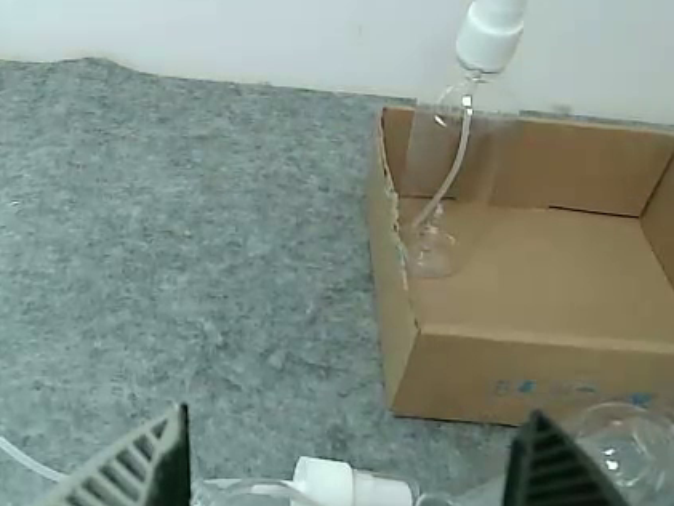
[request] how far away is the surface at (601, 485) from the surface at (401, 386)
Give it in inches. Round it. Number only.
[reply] 6
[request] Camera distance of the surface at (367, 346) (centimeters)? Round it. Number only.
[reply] 30
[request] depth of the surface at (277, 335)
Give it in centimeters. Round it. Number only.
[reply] 29
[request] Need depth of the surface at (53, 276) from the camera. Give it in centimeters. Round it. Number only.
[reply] 30
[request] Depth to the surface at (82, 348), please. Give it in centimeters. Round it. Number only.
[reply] 28
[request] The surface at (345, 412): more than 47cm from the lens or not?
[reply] No.
